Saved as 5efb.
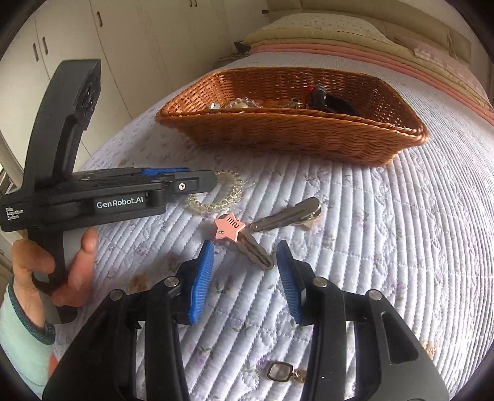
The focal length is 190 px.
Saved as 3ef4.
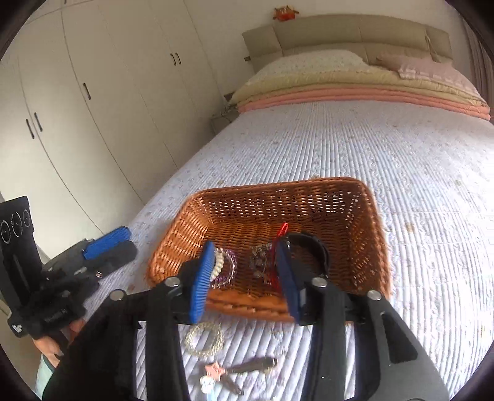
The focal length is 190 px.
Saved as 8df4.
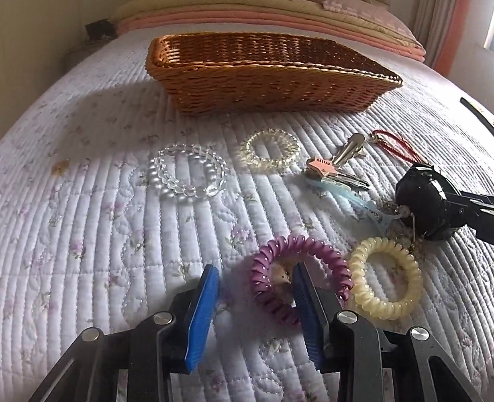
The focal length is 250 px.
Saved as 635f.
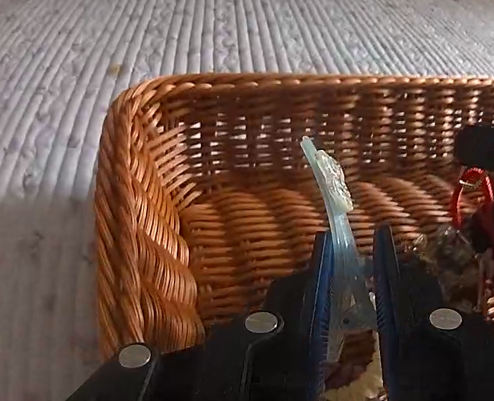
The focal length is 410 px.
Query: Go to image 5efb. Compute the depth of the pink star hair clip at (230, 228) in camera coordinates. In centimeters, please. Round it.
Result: 14 centimetres
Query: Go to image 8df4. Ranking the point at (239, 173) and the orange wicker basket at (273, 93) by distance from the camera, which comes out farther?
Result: the orange wicker basket at (273, 93)
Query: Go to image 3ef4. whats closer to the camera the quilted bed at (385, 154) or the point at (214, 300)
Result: the point at (214, 300)
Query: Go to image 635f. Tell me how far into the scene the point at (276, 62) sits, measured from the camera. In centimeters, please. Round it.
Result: 33 centimetres
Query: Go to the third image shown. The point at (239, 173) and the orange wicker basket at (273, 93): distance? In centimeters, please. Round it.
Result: 10 centimetres
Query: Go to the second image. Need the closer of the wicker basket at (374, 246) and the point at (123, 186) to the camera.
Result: the wicker basket at (374, 246)
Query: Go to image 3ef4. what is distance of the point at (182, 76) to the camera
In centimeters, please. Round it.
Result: 132 centimetres
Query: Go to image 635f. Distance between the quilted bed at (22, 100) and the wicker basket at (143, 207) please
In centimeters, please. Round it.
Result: 19 centimetres
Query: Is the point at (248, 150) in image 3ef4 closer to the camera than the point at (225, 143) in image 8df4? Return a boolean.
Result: false
